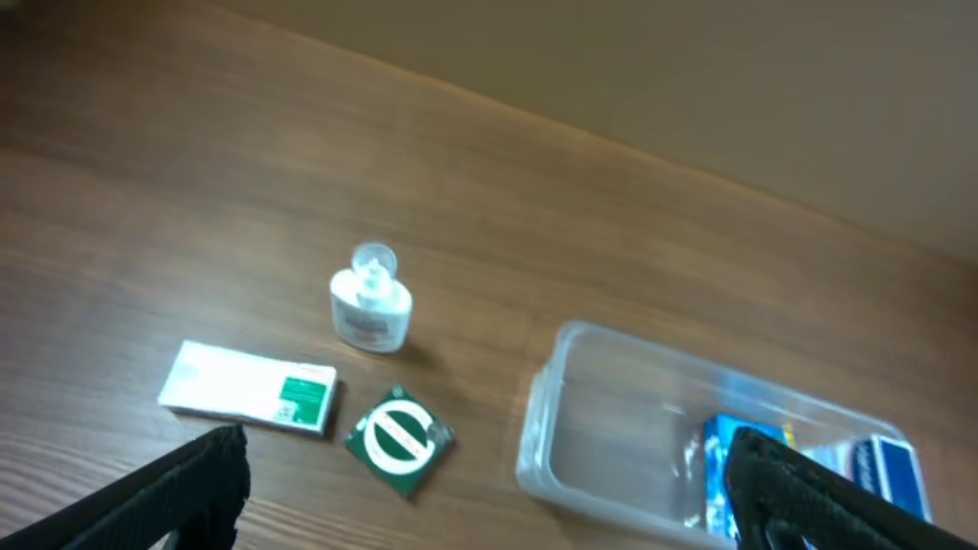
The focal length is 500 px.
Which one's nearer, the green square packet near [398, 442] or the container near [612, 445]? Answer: the green square packet
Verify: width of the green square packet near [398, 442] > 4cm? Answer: yep
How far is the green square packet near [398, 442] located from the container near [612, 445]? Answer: 198mm
